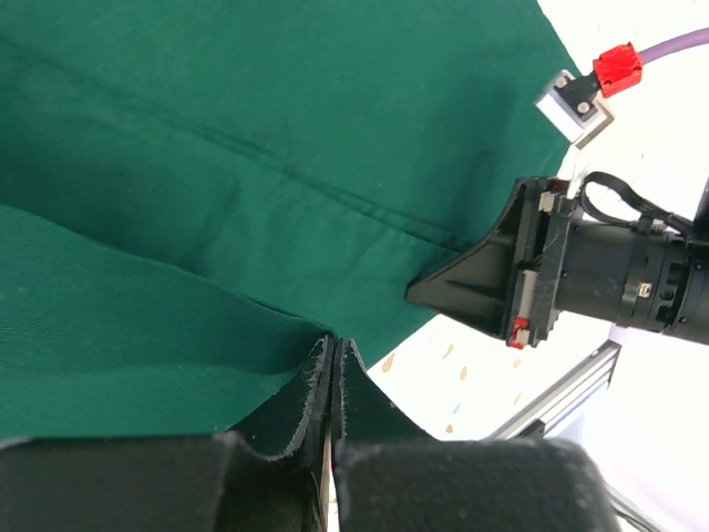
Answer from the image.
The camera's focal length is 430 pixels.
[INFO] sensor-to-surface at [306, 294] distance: 10.2 inches
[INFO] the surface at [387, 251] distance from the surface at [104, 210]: 6.4 inches
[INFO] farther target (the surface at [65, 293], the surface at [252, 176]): The surface at [252, 176]
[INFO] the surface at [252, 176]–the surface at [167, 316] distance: 3.1 inches
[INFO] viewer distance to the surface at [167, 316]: 7.0 inches
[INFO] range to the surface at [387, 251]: 11.2 inches
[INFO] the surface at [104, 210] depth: 7.2 inches
